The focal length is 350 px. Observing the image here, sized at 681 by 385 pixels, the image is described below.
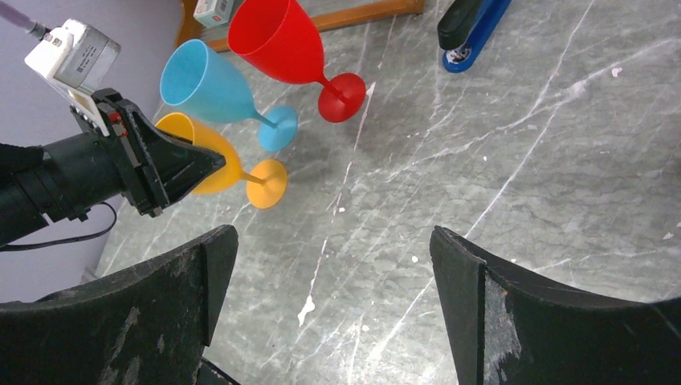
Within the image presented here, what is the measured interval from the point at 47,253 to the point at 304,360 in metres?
0.551

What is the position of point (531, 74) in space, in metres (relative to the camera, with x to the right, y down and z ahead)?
(0.196, -0.124, 0.367)

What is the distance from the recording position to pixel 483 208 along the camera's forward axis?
1.172ft

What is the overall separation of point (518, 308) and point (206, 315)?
9.8 cm

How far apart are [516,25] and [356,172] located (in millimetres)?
247

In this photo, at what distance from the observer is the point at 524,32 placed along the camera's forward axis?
38.2 cm

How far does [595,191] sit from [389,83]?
26.0 cm

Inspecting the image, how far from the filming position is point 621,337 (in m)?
0.050

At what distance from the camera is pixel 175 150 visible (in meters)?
0.324

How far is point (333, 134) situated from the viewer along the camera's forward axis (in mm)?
477

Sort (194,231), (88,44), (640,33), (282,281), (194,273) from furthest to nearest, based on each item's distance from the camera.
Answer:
(194,231), (282,281), (640,33), (88,44), (194,273)

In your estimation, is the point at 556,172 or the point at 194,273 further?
the point at 556,172

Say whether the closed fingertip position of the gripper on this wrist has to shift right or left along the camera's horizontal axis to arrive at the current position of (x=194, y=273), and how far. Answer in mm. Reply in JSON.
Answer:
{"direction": "left", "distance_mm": 43}

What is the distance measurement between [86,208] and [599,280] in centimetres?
43.4

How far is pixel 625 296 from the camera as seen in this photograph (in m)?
0.285

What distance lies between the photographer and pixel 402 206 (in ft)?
1.317

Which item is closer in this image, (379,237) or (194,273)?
(194,273)

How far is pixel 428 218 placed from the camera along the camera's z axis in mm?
383

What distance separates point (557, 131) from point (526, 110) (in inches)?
1.52

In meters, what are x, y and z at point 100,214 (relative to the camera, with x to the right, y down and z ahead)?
(-0.493, 0.047, 0.692)

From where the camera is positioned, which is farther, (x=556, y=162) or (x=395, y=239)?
(x=395, y=239)

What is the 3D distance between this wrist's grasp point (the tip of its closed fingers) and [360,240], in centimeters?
27.2

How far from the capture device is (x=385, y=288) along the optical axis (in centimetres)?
38.7

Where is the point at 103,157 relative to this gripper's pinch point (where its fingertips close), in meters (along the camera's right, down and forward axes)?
(-0.188, -0.045, 0.126)

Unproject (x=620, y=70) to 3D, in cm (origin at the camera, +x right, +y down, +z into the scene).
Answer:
(26.0, -11.4, 32.7)

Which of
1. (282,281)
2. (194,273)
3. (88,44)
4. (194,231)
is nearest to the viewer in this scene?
(194,273)

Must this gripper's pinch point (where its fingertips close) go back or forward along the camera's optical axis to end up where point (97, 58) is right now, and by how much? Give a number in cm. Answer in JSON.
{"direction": "forward", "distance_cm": 8.9}
